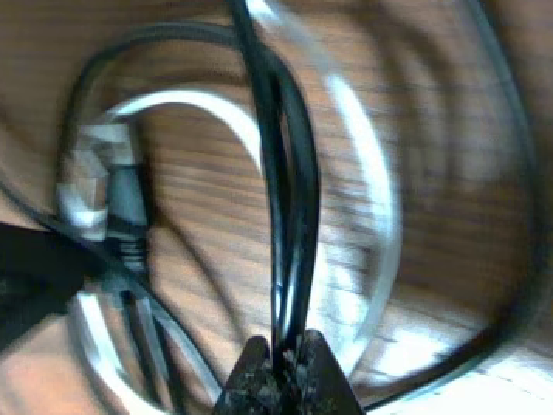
closer one (the point at (101, 185), the point at (510, 310))	point at (510, 310)
the point at (182, 372) camera distance (mm)	148
distance from camera to the point at (364, 113) (mm)	105
measured depth of the point at (535, 197) (mm)	90
farther from camera (the point at (19, 22) vs the point at (11, 237))	point at (19, 22)
distance between the point at (364, 113) and the point at (101, 185) (mm)	83
